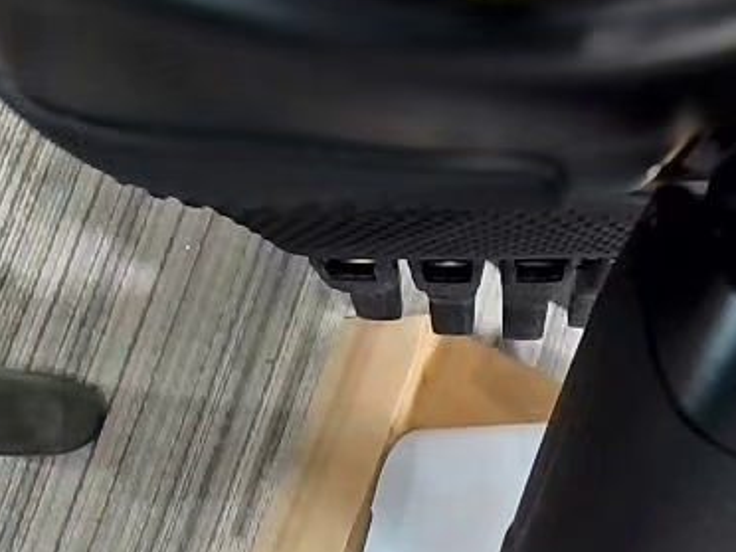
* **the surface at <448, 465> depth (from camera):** 0.375 meters.
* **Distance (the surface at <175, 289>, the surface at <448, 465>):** 0.298 meters.
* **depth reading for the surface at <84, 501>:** 0.517 meters.
